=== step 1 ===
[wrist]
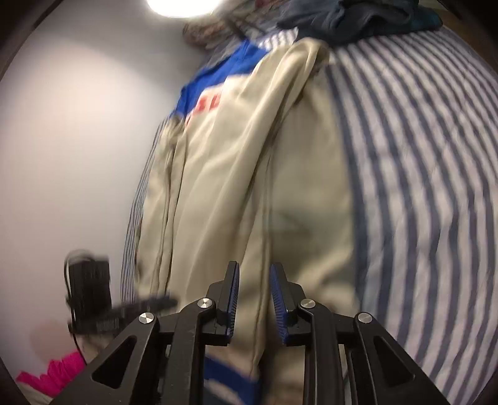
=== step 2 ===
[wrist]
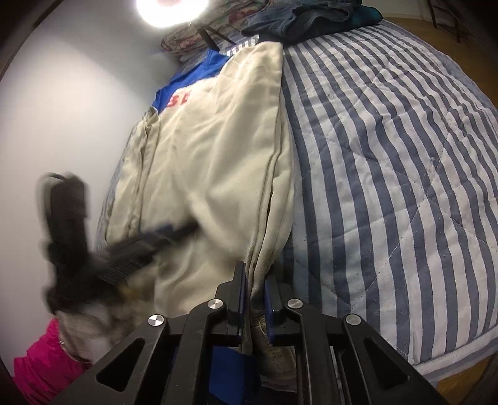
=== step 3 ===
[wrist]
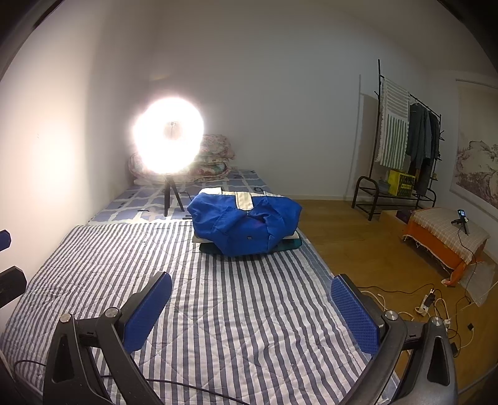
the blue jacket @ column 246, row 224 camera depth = 52.1 centimetres.
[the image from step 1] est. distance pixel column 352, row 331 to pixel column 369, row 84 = 23.2 centimetres.
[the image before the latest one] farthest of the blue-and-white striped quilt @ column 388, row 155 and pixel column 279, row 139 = Pixel column 279, row 139.
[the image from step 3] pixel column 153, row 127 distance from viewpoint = 73.2 centimetres.
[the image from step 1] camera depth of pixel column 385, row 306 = 9.4 centimetres.
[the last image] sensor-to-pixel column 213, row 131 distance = 152.9 centimetres.
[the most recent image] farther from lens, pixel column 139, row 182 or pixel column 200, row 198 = Pixel column 139, row 182.
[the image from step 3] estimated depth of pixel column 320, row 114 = 161.1 centimetres.
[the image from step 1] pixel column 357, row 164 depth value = 14.1 centimetres.
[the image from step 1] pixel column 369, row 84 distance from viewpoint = 14.7 centimetres.
